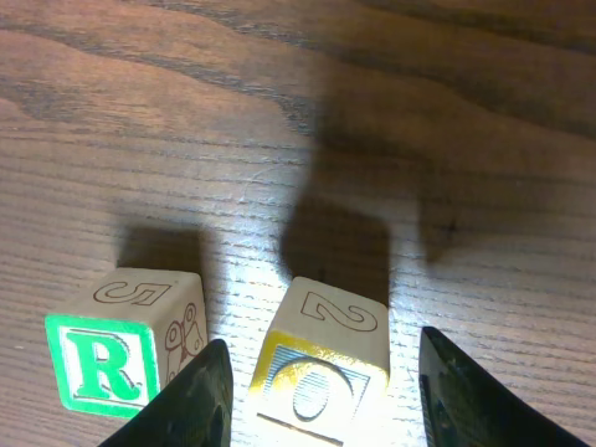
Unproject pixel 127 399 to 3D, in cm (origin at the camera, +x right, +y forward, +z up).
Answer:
(-4.4, 10.6, -4.6)

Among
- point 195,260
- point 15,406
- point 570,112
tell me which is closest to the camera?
point 570,112

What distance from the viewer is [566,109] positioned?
0.308ft

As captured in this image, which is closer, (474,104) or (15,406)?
(474,104)

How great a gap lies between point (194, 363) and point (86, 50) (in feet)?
0.30

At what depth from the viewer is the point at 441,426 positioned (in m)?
0.08

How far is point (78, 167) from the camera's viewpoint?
12.4 centimetres

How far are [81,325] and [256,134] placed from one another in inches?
2.62

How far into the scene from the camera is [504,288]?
0.358 ft

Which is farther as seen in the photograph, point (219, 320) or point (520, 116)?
point (219, 320)

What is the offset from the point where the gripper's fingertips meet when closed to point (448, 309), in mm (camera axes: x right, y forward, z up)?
(40, 19, 10)

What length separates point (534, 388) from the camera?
0.12m

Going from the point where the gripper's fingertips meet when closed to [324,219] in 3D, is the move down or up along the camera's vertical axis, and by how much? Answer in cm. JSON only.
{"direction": "up", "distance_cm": 3.6}

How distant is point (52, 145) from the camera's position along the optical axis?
124 millimetres

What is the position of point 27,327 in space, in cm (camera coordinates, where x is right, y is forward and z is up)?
(-9.6, 14.7, -3.7)

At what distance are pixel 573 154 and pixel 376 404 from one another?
0.08 meters

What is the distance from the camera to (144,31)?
0.11 m

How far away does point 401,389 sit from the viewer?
0.12 m

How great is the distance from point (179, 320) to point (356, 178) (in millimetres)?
63

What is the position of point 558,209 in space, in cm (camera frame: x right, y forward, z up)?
(6.7, 10.1, 0.4)

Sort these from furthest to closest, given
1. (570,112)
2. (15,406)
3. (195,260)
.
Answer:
(15,406), (195,260), (570,112)

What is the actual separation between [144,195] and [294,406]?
7.4 centimetres

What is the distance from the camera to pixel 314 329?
0.10 metres

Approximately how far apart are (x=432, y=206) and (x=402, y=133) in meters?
0.02

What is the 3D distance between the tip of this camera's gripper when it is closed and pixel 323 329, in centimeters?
0.9

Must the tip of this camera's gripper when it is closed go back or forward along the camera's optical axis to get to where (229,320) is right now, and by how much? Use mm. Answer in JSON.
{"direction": "forward", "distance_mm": 34}

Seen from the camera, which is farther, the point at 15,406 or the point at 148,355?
the point at 15,406
